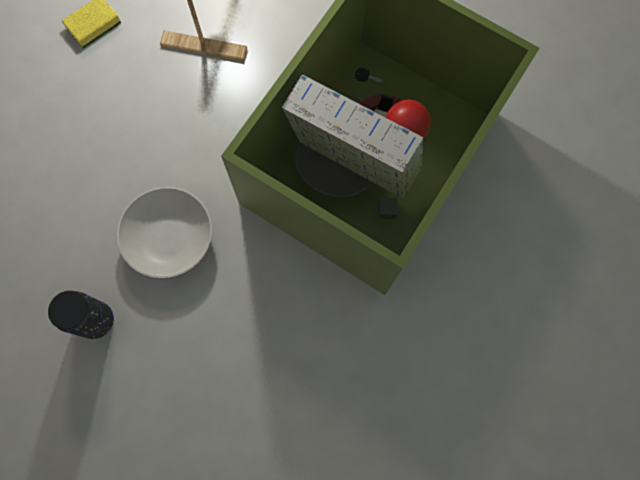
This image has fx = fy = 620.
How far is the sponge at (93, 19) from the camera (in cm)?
116.1
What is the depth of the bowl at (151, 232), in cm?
102.9
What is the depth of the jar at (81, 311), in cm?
92.2
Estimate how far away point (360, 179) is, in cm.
107.3
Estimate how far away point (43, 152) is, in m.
1.12
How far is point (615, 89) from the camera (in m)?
1.16
